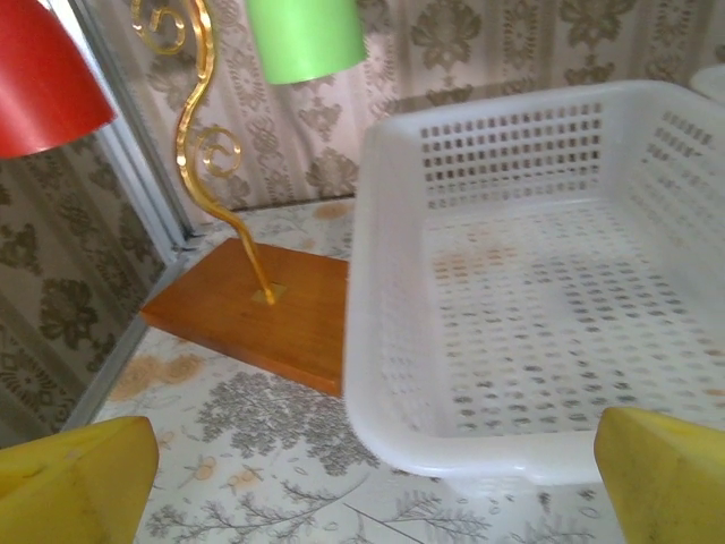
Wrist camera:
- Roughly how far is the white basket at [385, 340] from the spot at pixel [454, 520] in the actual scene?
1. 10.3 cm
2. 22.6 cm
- 1
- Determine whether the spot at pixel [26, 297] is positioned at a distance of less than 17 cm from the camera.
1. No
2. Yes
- 1
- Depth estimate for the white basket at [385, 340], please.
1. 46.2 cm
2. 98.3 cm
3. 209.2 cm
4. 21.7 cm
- 4
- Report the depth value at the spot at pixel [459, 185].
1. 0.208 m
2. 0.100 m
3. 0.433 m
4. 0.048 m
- 3
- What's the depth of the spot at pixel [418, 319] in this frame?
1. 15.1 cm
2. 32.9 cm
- 2
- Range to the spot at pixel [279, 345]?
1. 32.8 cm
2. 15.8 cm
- 1
